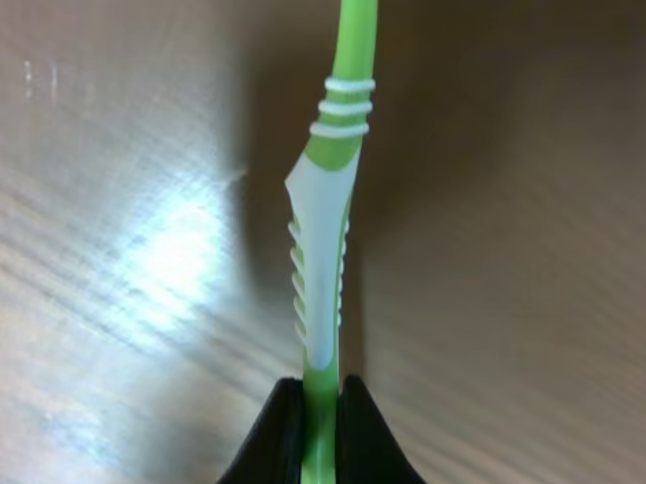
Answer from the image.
The distance between the camera and the spot at [52, 158] comes out to 10.9cm.
The distance between the camera and the spot at [81, 362] comes out to 13.0cm.
The distance between the camera and the spot at [40, 240] comes out to 11.6cm.
